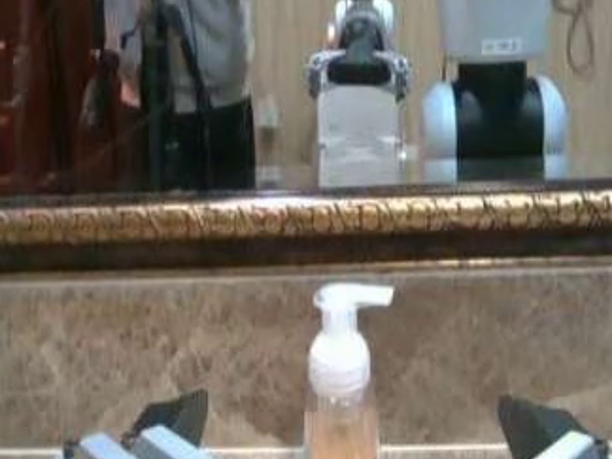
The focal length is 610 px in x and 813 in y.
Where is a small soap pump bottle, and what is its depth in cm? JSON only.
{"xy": [342, 416], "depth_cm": 39.1}
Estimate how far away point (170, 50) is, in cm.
142.9
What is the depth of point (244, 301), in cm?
49.9
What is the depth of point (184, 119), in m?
1.47
